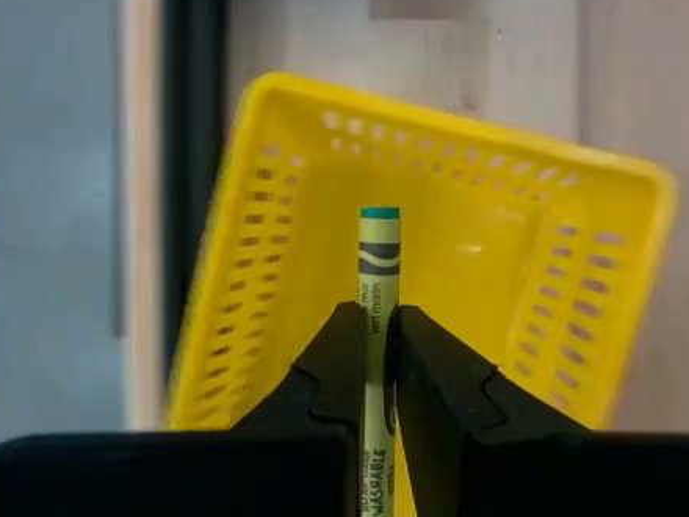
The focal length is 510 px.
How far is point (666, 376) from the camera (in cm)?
18.3
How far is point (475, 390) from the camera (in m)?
0.068
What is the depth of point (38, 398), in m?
1.112
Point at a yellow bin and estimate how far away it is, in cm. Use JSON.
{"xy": [537, 212], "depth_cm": 17.8}
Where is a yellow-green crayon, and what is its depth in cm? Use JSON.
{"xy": [381, 218], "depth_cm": 9.8}
